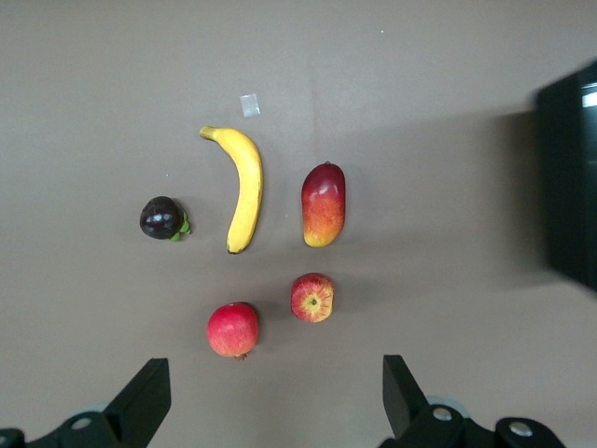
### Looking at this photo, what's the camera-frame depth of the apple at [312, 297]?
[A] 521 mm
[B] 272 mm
[A]

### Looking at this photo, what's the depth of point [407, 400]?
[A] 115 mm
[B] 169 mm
[A]

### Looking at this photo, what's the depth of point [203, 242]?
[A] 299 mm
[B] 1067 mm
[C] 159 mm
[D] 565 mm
[D]

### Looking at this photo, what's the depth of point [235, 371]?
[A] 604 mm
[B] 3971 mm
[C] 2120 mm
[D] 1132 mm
[A]

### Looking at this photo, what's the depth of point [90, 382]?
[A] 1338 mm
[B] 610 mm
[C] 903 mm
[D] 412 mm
[B]

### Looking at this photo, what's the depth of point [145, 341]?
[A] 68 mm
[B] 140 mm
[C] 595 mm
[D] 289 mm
[C]

